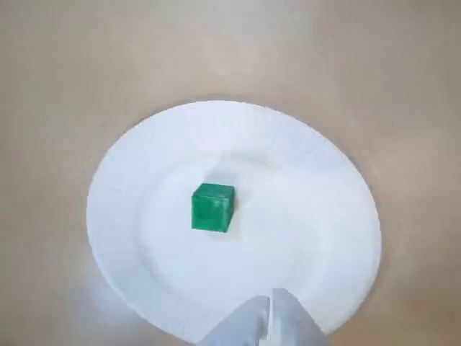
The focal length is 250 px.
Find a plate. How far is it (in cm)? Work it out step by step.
Pixel: (324, 217)
Opposite edges: (86, 223), (379, 223)
Apparent size = 379 − 86 = 293 px
Actual size ≈ 19.0 cm
Depth = focal length × actual size / apparent size = 250 × 19.0 / 293 = 16.2 cm
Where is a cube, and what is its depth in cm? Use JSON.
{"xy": [212, 207], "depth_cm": 14.1}
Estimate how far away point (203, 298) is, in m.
0.20
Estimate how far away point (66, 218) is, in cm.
18.7
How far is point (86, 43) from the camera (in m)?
0.14
